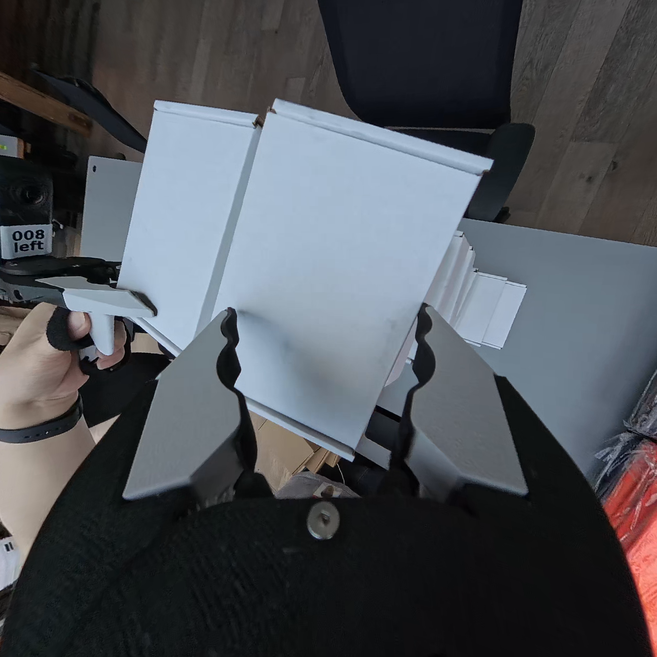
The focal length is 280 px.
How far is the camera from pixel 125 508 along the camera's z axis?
0.183ft

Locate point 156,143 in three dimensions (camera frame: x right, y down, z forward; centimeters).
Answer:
(-12.3, -13.3, 19.7)

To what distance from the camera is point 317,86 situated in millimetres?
1693

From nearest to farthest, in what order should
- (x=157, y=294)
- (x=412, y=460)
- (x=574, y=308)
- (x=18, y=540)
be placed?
(x=412, y=460) → (x=157, y=294) → (x=18, y=540) → (x=574, y=308)

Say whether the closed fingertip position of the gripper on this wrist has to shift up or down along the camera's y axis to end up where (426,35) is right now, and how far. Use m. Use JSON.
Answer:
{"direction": "up", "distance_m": 0.659}

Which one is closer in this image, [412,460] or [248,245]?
[412,460]

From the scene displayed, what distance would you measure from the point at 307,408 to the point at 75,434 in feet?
1.066

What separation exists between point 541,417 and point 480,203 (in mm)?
552

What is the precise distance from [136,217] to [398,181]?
20.1 centimetres

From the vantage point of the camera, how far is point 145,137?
97.95 inches

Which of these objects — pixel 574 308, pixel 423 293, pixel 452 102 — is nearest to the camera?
pixel 423 293

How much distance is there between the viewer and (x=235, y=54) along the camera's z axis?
6.514 ft

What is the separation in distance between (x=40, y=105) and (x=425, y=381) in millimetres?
4302

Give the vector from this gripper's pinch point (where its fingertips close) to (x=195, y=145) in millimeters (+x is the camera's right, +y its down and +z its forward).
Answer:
(-84, -105, 25)

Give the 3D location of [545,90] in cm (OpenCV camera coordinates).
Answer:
(94.0, -103.1, 119.2)

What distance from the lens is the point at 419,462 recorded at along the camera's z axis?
6.9 cm

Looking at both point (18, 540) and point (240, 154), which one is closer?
point (240, 154)

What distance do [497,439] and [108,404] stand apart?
133.4 centimetres

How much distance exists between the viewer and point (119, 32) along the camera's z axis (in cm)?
264.3

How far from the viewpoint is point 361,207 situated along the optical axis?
132 mm

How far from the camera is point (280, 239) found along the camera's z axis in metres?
0.147

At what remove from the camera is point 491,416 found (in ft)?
0.243

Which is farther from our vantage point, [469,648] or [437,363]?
[437,363]

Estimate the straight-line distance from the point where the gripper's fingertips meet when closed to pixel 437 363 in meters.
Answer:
0.076

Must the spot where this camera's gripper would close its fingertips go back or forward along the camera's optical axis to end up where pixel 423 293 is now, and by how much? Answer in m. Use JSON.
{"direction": "back", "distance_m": 0.025}

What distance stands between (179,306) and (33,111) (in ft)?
13.608

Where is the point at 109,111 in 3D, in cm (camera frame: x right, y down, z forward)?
(-87.7, -86.9, 110.5)
